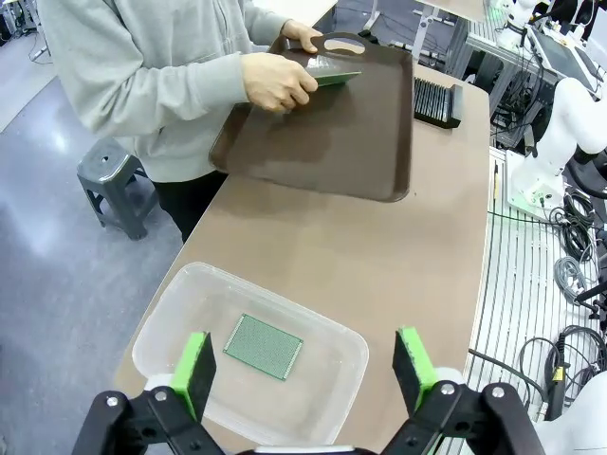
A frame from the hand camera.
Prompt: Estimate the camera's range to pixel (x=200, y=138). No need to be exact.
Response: 26 in

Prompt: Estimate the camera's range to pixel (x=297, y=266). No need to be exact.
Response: 25 in

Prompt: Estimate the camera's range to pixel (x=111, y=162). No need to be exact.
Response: 52 in

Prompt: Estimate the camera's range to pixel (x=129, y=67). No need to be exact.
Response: 17 in

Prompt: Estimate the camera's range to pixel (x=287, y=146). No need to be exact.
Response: 21 in

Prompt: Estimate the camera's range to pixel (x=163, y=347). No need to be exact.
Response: 21 in

